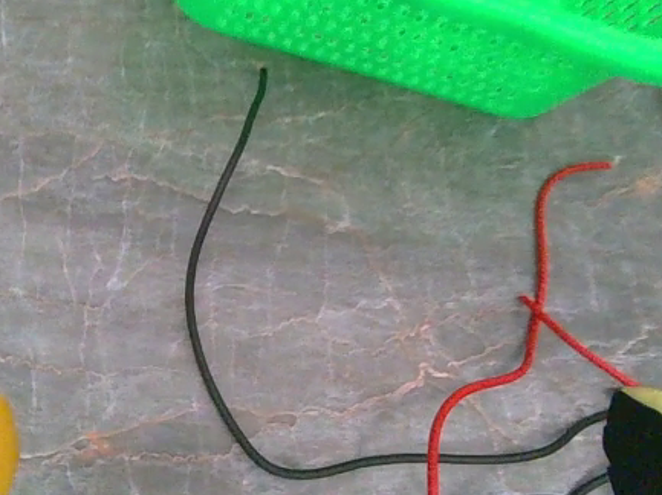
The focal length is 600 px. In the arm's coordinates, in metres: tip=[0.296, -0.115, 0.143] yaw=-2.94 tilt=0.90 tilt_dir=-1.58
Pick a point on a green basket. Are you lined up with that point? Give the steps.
Green basket: at (427, 46)
Going straight down, the gripper lands at: (219, 447)
Offset right in the picture: about 0.068 m
Offset up in the picture: about 0.143 m
Picture right, in the arm's axes = (cos(yaw), sin(yaw)) = (cos(-2.94), sin(-2.94)) = (-0.980, -0.200)
Picture up, in the arm's axes = (-sin(yaw), cos(yaw)) = (0.200, -0.980)
Move = offset right * picture right + offset up * picture up = 0.068 * (-0.980, -0.200) + 0.143 * (0.200, -0.980) = (-0.038, -0.154) m
New position = tip + move = (0.296, -0.115) + (-0.038, -0.154) = (0.258, -0.269) m
Length of the move = sqrt((-0.038)^2 + (-0.154)^2) = 0.159 m
Lined up (within 0.02 m)? 0.159 >= 0.02, so no
